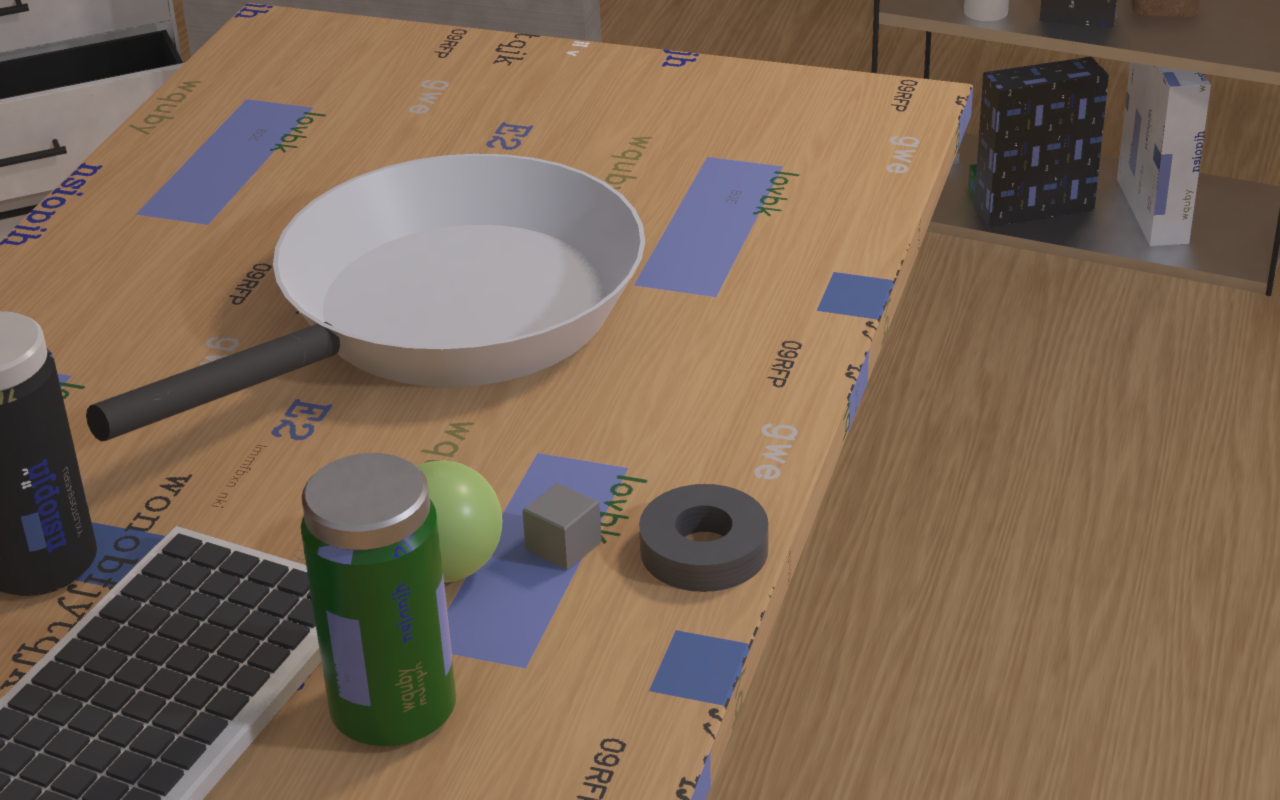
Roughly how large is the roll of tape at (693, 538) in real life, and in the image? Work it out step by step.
Actual size ≈ 7.0 cm
Edges: (640, 538), (767, 538)
Apparent size = 767 - 640 = 127 px
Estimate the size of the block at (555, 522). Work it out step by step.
Actual size ≈ 4.7 cm
Edges: (525, 508), (598, 543)
Apparent size = √((598 - 525)² + (543 - 508)²) = 81 px
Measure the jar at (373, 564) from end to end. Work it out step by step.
Actual size ≈ 15.1 cm
Edges: (360, 454), (396, 745)
Apparent size = √((396 - 360)² + (745 - 454)²) = 293 px
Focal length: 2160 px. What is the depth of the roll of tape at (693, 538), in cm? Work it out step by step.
Depth = focal length × actual size / apparent size = 2160 × 7.0 / 127 = 119.1 cm
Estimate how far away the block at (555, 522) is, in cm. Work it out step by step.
Depth = focal length × actual size / apparent size = 2160 × 4.7 / 81 = 125.3 cm
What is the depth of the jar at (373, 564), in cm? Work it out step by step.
Depth = focal length × actual size / apparent size = 2160 × 15.1 / 293 = 111.3 cm
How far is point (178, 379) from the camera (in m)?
1.246
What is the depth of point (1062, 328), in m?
2.918
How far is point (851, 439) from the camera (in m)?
2.729
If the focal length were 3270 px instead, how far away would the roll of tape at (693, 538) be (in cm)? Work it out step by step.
Depth = focal length × actual size / apparent size = 3270 × 7.0 / 127 = 180.2 cm
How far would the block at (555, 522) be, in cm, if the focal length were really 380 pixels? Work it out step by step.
Depth = focal length × actual size / apparent size = 380 × 4.7 / 81 = 22.0 cm
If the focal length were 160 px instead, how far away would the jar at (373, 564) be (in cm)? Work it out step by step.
Depth = focal length × actual size / apparent size = 160 × 15.1 / 293 = 8.2 cm
